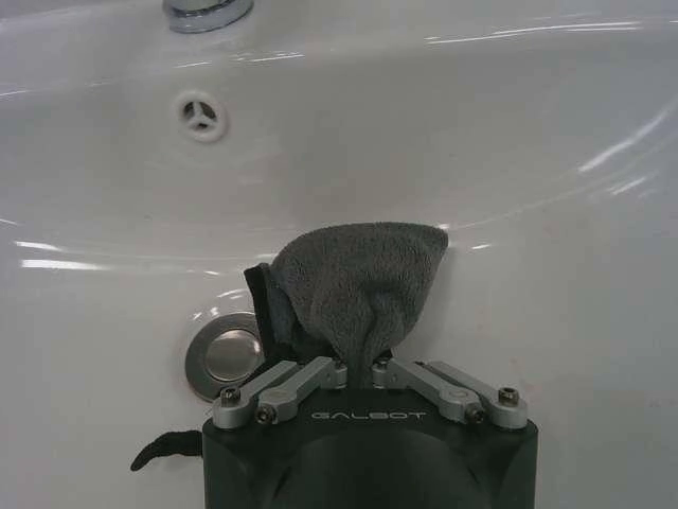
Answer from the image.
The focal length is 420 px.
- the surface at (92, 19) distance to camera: 215 millimetres
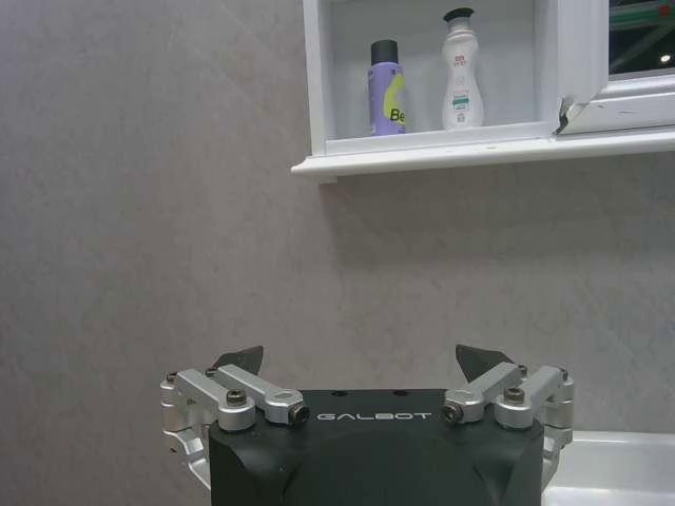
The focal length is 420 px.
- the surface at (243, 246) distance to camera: 614 millimetres
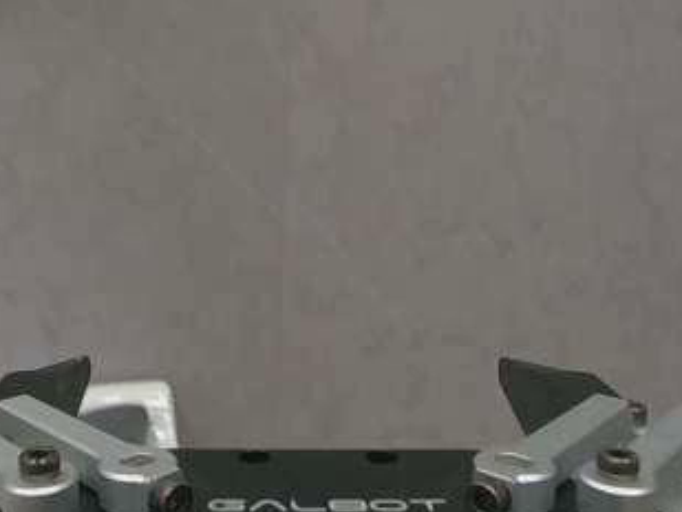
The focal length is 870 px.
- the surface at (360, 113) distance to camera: 558 millimetres
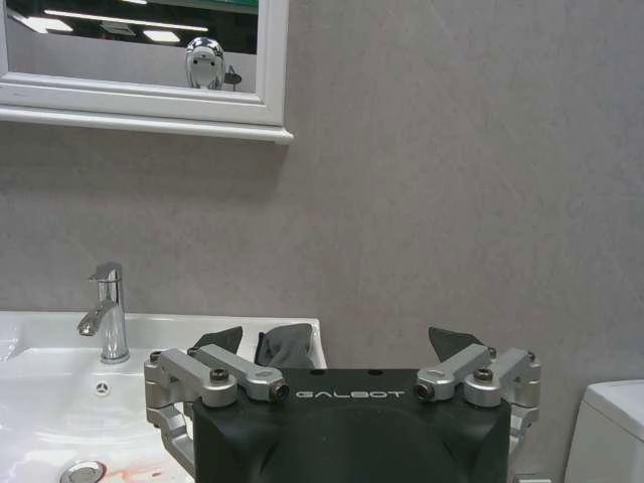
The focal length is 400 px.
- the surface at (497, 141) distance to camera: 776 millimetres
